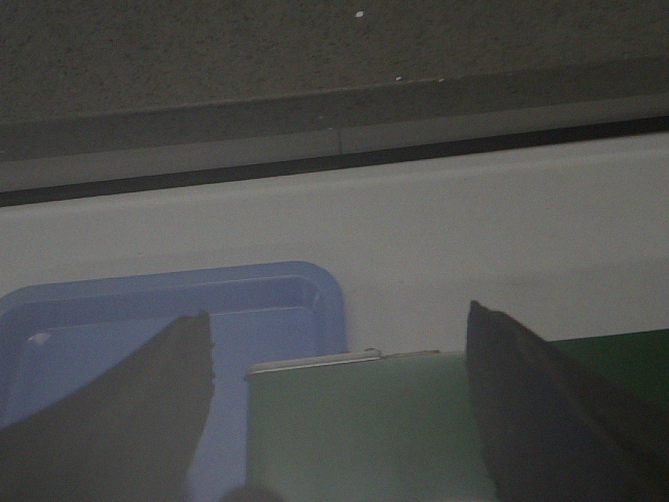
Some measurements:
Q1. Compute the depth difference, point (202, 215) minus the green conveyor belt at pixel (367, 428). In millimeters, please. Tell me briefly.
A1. Point (202, 215) is farther by 162 millimeters.

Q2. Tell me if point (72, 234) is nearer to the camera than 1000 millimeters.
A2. Yes.

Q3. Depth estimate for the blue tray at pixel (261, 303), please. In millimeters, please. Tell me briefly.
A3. Its depth is about 380 millimeters.

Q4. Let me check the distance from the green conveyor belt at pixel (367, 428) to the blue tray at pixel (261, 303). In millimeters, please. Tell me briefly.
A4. I'd say 138 millimeters.

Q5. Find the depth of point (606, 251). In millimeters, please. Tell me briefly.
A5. I'd say 393 millimeters.

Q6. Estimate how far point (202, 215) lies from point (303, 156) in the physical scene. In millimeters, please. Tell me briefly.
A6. My estimate is 101 millimeters.

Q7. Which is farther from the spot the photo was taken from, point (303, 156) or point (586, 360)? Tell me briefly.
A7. The farther one is point (303, 156).

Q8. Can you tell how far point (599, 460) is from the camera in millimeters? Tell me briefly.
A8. About 68 millimeters.

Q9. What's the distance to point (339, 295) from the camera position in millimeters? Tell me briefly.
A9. Roughly 356 millimeters from the viewpoint.

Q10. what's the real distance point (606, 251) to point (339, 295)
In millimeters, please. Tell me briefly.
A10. My estimate is 209 millimeters.

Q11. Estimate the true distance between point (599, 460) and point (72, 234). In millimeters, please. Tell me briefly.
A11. That's roughly 445 millimeters.

